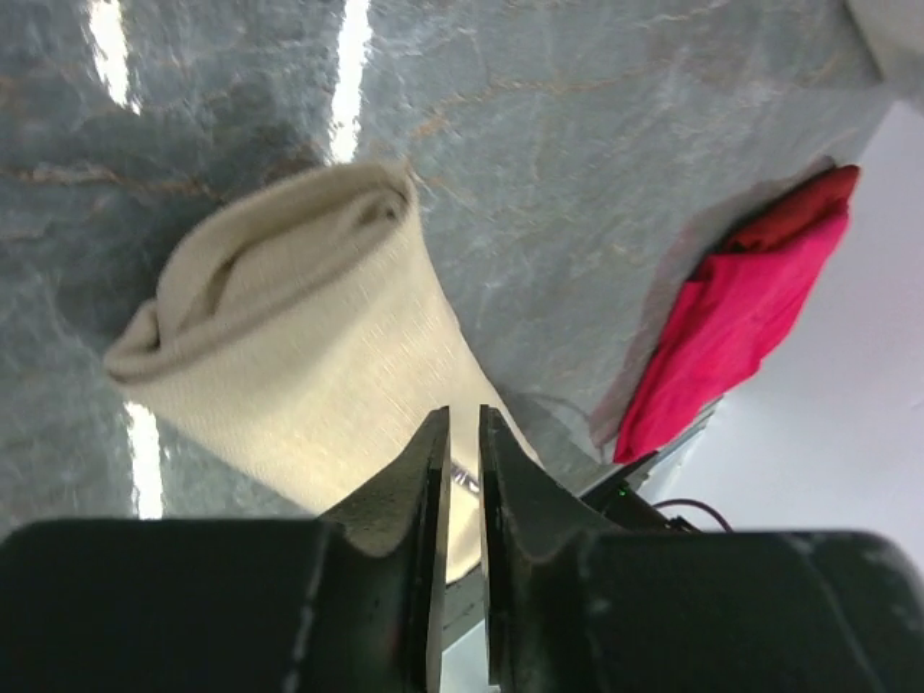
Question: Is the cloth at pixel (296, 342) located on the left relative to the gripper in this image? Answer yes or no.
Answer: Yes.

